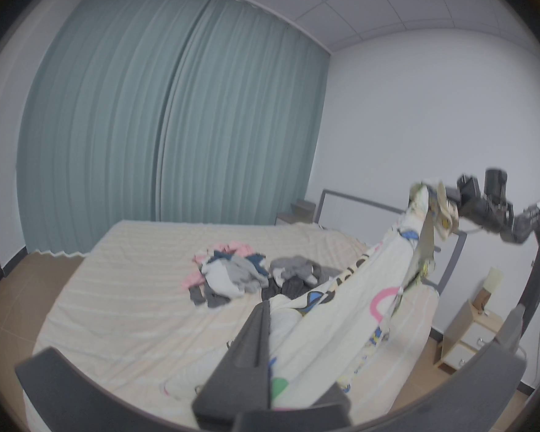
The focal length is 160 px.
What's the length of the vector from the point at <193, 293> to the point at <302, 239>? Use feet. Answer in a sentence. Taking depth into account, the point at <193, 293> and the point at <302, 239> are 3.3 feet apart.
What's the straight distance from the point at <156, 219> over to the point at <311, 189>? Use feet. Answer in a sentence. The point at <156, 219> and the point at <311, 189> sit about 5.9 feet from each other.
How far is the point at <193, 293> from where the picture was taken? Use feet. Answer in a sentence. In this image, the depth of the point at <193, 293> is roughly 1.7 feet.
